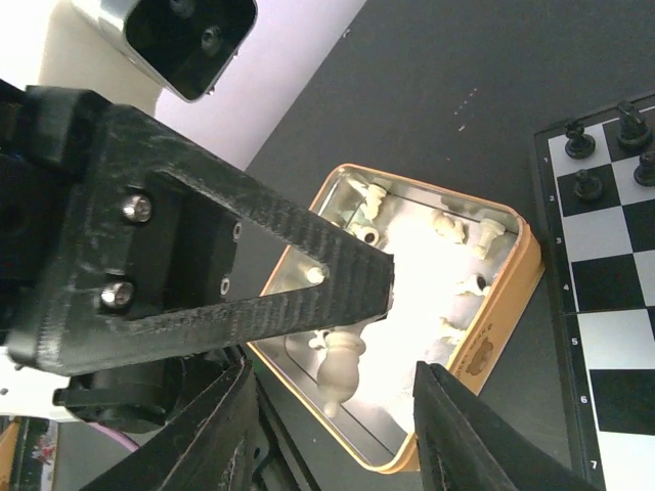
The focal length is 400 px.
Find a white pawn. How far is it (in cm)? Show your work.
Location: (448, 227)
Edge pixels: (432, 218), (464, 235)
Apparent size = √((464 - 432)² + (235 - 218)²) = 36 px
True size ≈ 2.7 cm
Depth = focal length · true size / apparent size = 400 · 2.7 / 36 = 30.0 cm
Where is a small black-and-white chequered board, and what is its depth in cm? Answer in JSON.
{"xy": [599, 242], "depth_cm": 24.1}
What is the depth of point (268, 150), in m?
0.557
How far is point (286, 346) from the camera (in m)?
0.382
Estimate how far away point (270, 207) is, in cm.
10.1
